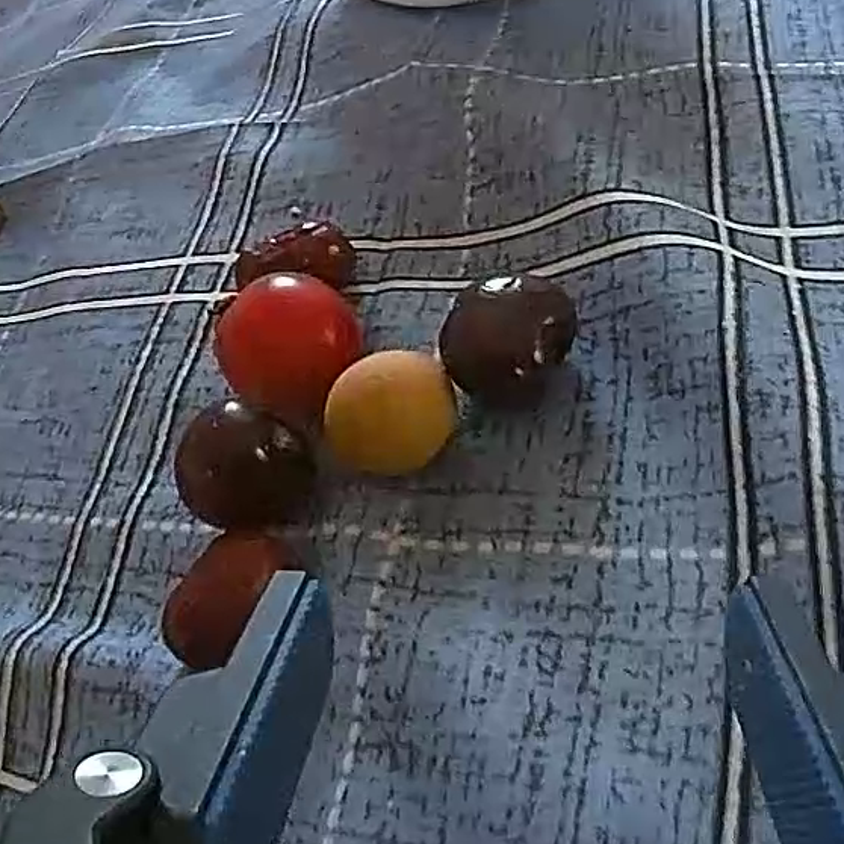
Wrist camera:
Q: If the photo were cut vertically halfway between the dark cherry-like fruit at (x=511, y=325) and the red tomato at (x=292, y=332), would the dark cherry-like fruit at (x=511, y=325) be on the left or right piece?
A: right
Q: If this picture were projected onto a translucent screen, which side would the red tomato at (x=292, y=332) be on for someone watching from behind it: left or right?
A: right
